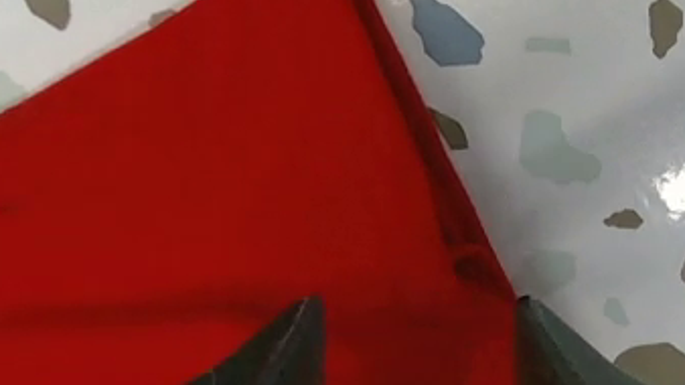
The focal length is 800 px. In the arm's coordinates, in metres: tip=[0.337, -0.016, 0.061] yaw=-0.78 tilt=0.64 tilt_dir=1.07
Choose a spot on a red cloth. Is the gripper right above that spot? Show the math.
Red cloth: at (67, 260)
Where the gripper would land: (458, 244)
Offset right in the image ≈ -0.109 m
Offset up in the image ≈ -0.011 m
Image right, in the arm's axes = (cos(yaw), sin(yaw)) = (cos(-0.78), sin(-0.78)) = (0.711, -0.703)
Image up, in the arm's axes = (-sin(yaw), cos(yaw)) = (0.703, 0.711)
Move = offset right × image right + offset up × image up = -0.109 × (0.711, -0.703) + (-0.011) × (0.703, 0.711) = (-0.085, 0.069) m
Target = tip + move = (0.337, -0.016) + (-0.085, 0.069) = (0.252, 0.053) m
Distance to move = √((-0.085)² + 0.069²) = 0.109 m
Lined up (within 0.02 m)? 0.109 ≥ 0.02, so no
